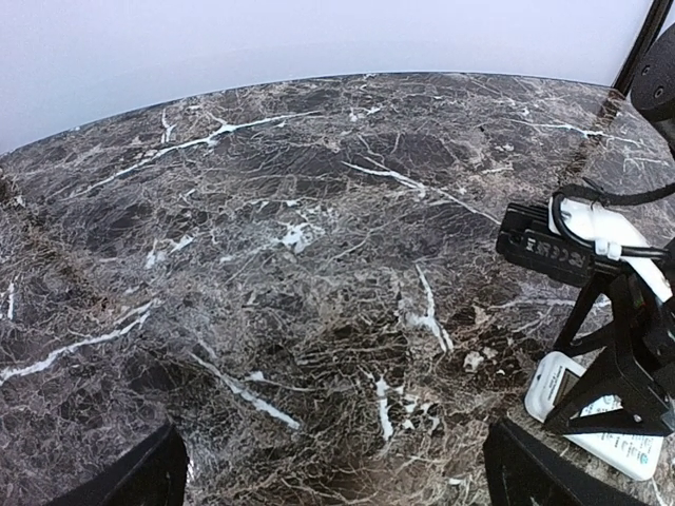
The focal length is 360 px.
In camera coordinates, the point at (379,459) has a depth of 8 inches.
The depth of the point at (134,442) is 7 inches.
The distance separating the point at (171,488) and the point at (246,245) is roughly 8 inches.
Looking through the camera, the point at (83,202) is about 12 inches away.
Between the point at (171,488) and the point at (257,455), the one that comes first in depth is the point at (171,488).
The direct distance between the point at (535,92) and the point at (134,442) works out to 25 inches.
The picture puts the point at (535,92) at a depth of 18 inches.
